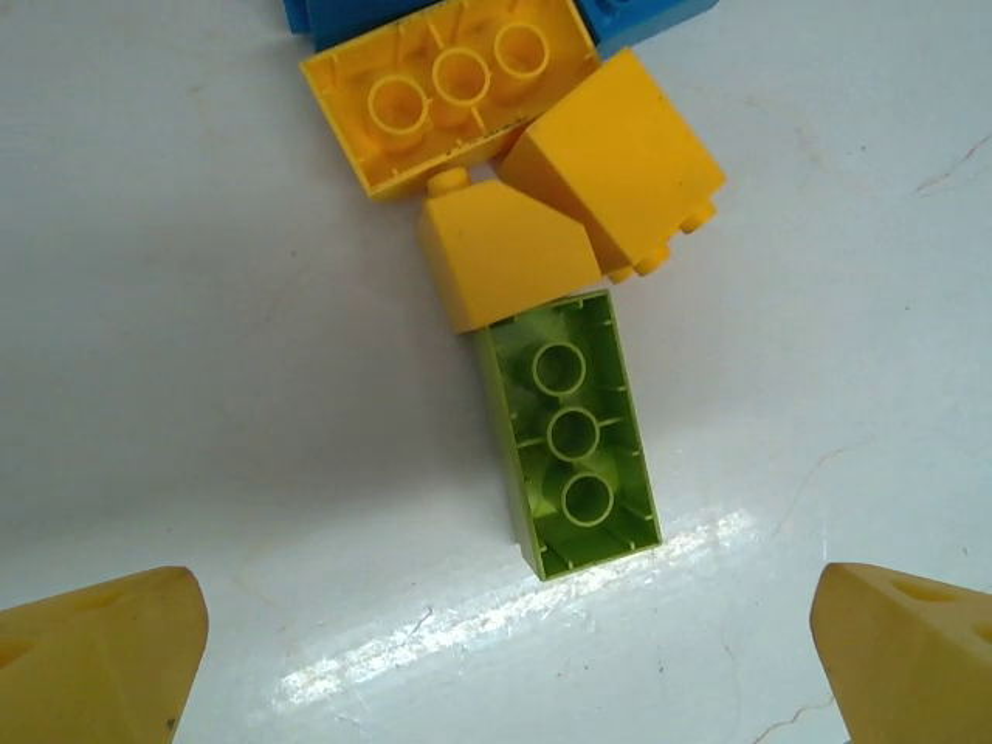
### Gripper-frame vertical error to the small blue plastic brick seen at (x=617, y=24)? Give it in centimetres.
Up 8.5 cm

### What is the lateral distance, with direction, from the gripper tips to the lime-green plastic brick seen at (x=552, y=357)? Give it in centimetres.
Right 1.2 cm

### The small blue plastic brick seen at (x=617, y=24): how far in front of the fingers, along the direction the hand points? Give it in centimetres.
~10.3 cm

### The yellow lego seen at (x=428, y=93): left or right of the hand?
Left

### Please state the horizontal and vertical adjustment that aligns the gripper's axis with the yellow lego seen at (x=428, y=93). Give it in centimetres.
Left 1.8 cm; up 6.9 cm

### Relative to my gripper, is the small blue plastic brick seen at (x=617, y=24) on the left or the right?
Right

